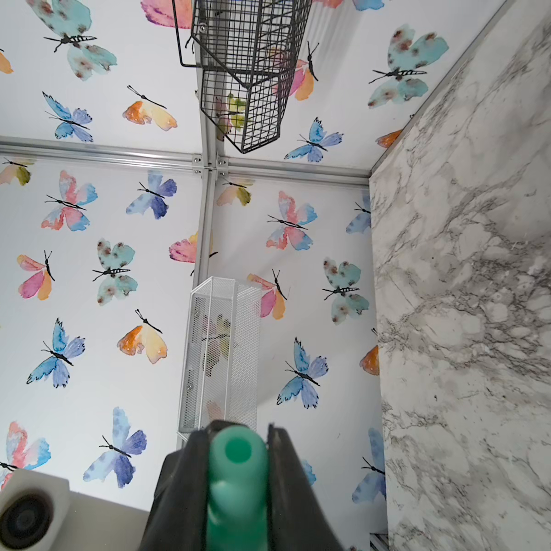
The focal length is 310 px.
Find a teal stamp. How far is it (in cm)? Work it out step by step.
Pixel: (235, 476)
Opposite edges: (208, 488), (267, 488)
Size in pixels = 267 - 208 = 59 px
True size ≈ 1.5 cm
Distance = focal length · true size / size in pixels = 310 · 1.5 / 59 = 7.9 cm
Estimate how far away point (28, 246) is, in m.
0.73
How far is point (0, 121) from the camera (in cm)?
68.9
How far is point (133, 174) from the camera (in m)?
0.78
